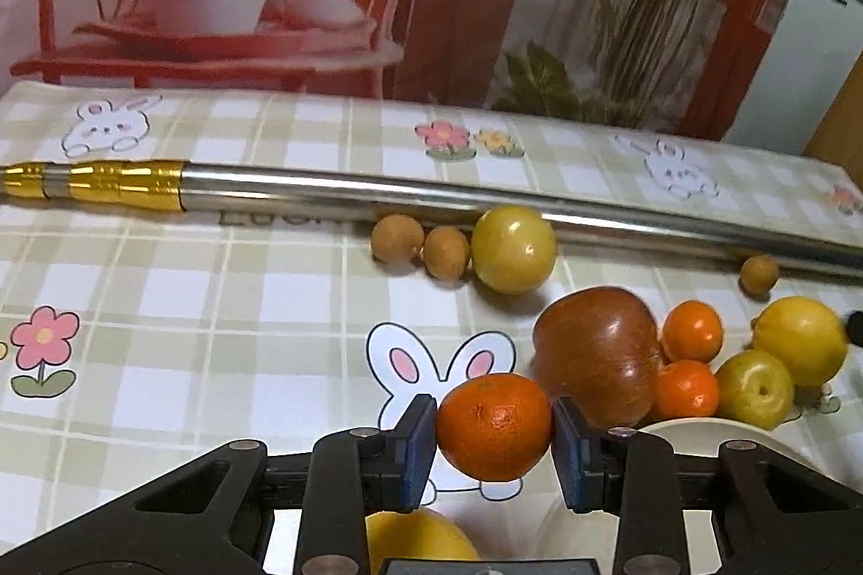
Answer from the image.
I need to know which of the steel pole at (575, 216) and the red apple at (601, 351) is farther from the camera. Answer in a sentence.
The steel pole lies farther out.
Distance between the steel pole at (575, 216) and the checked tablecloth at (173, 311) please
[metres] Answer in a sentence.
I'd say 0.23 m.
What's the camera's distance to the checked tablecloth at (173, 311)? [metres] Tell me briefly.
0.24 m, roughly.
What gripper opening do I need for the mandarin at (495, 428)? [metres] Tell me briefly.
Around 0.03 m, I'd say.
